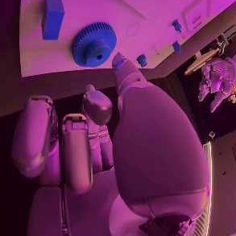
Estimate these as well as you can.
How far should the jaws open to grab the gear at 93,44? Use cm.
4.6

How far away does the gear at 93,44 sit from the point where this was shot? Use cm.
11.8

